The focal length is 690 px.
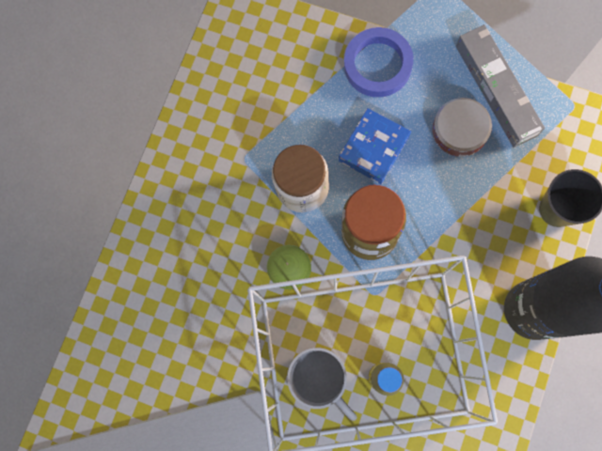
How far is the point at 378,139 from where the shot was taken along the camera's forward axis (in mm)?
1040

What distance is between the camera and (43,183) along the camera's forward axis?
1857 millimetres

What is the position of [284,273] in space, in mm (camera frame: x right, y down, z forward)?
(-23, 69, 978)

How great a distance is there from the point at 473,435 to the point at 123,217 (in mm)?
612

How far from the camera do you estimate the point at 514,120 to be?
40.30 inches

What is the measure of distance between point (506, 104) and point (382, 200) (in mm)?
276

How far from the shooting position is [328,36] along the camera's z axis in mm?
1108

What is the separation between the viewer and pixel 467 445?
97.5 cm

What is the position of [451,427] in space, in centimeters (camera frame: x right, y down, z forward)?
(17.8, 23.9, 81.1)

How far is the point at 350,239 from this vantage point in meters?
0.93

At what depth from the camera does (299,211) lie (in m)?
1.04

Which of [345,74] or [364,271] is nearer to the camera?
[364,271]

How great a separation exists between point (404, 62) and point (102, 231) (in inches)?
41.62

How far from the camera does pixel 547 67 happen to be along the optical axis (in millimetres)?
1670

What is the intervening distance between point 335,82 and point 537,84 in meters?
0.32

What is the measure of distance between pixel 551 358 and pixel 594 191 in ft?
0.81

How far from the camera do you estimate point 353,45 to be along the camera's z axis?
1.08 metres

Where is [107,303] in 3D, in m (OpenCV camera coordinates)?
(-0.292, 0.119, 1.041)

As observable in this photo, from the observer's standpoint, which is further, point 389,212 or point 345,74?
point 345,74

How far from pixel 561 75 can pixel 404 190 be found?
854 mm
